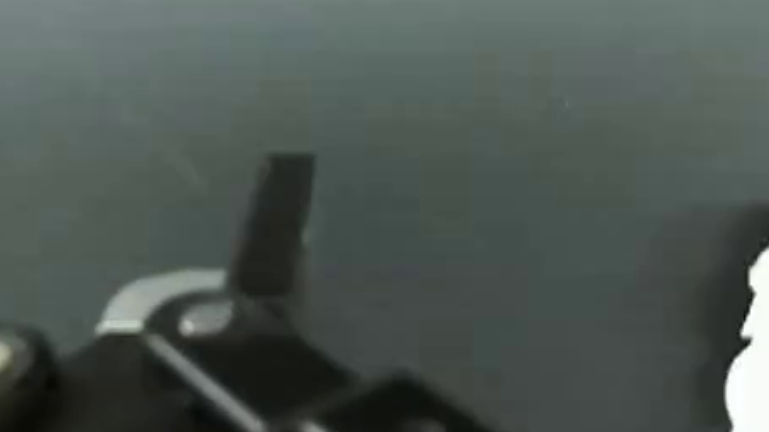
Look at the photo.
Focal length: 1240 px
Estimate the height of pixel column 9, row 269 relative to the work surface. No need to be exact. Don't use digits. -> zero centimetres
